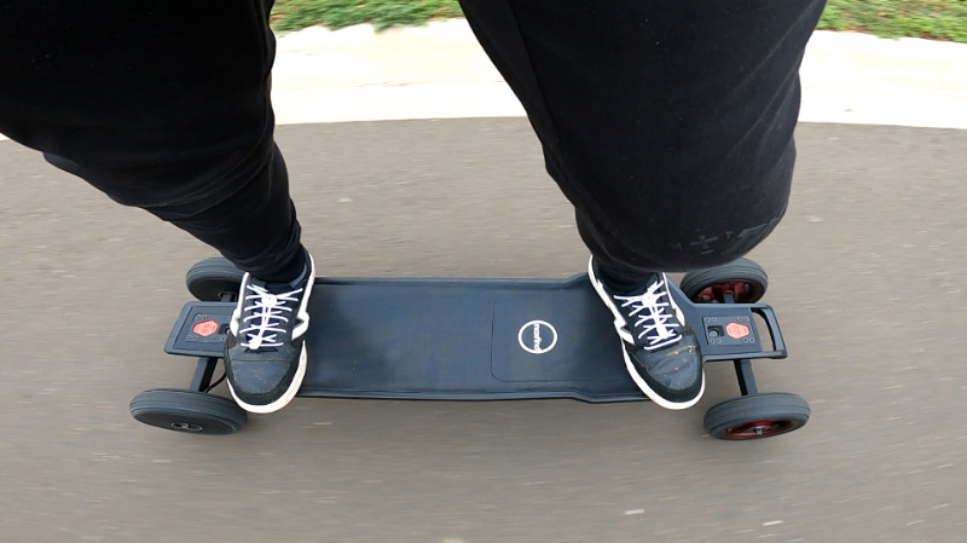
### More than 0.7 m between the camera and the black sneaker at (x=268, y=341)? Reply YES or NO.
YES

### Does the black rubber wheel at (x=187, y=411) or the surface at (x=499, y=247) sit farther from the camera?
the surface at (x=499, y=247)

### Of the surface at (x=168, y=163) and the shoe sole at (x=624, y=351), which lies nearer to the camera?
the surface at (x=168, y=163)

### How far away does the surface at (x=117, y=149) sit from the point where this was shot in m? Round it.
1.0 m

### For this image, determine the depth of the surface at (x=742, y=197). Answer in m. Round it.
0.9 m

